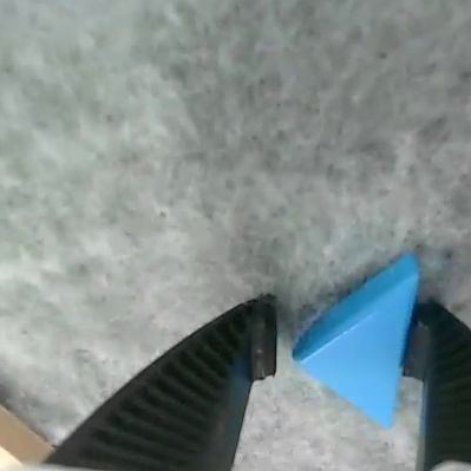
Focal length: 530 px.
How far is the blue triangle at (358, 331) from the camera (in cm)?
11.0
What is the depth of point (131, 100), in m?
0.090
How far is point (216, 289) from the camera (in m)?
0.110
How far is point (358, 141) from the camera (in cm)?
9.4
